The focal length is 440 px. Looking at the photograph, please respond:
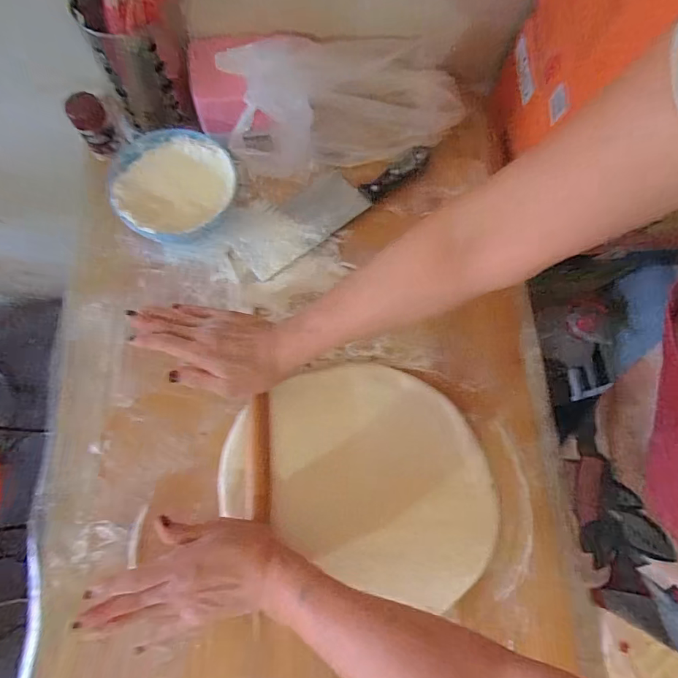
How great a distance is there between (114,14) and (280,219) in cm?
27.3

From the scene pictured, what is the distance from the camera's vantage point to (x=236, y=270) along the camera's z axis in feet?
1.84

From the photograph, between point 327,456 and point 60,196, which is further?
point 60,196

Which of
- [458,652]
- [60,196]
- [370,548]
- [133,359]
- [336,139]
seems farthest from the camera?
[60,196]

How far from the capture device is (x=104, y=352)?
0.53m

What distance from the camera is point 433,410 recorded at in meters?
0.52

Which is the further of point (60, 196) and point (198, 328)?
point (60, 196)

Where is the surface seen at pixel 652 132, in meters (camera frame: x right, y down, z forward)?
(0.163, -0.108, 0.230)

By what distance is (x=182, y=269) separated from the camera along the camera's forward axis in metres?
0.56

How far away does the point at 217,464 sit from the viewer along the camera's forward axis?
0.50m

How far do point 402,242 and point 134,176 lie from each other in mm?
378

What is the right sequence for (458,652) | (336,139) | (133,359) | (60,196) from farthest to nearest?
(60,196) → (336,139) → (133,359) → (458,652)

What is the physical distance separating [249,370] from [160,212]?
0.818 feet

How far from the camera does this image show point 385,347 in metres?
0.54

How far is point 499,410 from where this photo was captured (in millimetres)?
523

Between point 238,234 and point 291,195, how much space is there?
0.323 ft

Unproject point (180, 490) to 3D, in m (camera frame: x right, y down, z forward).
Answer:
(-0.174, 0.166, 0.482)

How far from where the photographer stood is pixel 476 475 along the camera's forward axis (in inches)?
19.59

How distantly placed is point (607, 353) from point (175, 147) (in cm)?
100.5

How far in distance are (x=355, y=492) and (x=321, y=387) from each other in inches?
4.81

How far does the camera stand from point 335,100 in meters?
0.57

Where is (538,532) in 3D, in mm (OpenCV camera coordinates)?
(222, 216, 490)

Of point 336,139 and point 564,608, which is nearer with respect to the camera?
point 564,608
